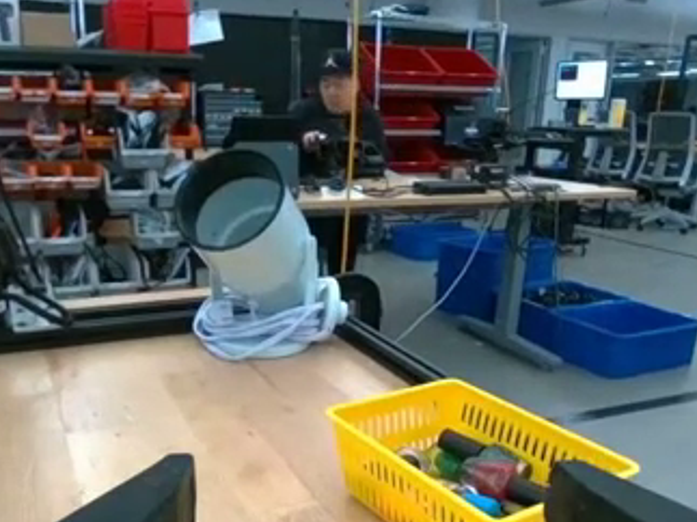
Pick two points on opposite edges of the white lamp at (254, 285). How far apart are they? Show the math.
True size ≈ 20.1 cm
Opposite edges: (195, 167), (289, 354)
Size in the image = √((289 − 195)² + (354 − 167)²) = 209 px
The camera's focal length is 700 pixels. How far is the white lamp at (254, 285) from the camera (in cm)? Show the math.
Depth = focal length × true size / size in the image = 700 × 20.1 / 209 = 67.3 cm
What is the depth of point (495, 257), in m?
3.204
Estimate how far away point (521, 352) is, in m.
2.990
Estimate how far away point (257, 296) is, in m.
0.685
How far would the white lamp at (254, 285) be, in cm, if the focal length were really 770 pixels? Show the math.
Depth = focal length × true size / size in the image = 770 × 20.1 / 209 = 74.1 cm
